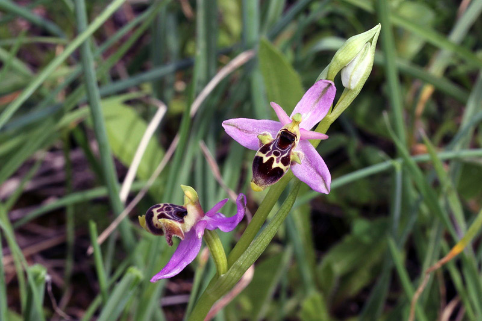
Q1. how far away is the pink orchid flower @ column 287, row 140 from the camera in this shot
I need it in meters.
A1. About 0.142 m.

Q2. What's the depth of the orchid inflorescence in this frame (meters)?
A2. About 0.138 m.

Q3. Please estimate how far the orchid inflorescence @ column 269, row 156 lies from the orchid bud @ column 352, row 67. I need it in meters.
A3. About 0.024 m.

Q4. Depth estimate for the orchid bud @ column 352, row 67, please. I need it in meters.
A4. About 0.141 m.

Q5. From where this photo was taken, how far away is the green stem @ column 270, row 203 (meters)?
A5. About 0.140 m.

